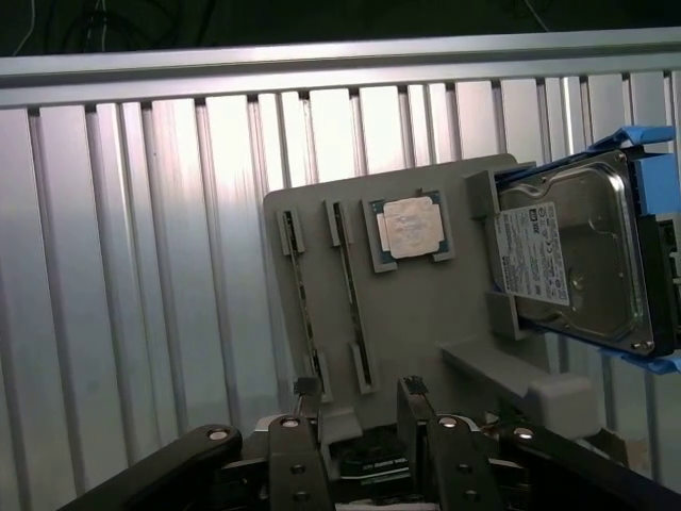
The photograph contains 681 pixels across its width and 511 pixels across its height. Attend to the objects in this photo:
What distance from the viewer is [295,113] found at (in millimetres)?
329

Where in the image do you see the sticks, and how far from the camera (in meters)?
(301,309), 0.314 meters

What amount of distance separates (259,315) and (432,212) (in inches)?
6.10

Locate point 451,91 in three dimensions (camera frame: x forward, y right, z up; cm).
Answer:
(34.6, 9.3, 14.1)

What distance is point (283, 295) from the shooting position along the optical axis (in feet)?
1.053

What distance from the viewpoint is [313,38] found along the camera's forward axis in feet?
3.682

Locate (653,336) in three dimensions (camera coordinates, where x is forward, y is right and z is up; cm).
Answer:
(19.5, 14.8, -3.6)

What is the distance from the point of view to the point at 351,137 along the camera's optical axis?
0.333 m

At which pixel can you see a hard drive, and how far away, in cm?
(574, 256), 23.2 cm

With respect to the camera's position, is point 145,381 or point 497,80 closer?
point 145,381

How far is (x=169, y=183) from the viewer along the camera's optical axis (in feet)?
1.044

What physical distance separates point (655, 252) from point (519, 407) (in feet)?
0.331

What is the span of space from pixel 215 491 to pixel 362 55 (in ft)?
1.066

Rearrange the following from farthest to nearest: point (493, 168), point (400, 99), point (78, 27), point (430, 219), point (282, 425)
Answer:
1. point (78, 27)
2. point (400, 99)
3. point (430, 219)
4. point (493, 168)
5. point (282, 425)

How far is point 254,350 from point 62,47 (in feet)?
3.937

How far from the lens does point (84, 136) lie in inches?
12.25

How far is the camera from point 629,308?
0.657ft

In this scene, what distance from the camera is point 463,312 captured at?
13.18 inches

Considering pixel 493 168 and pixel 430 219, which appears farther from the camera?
pixel 430 219
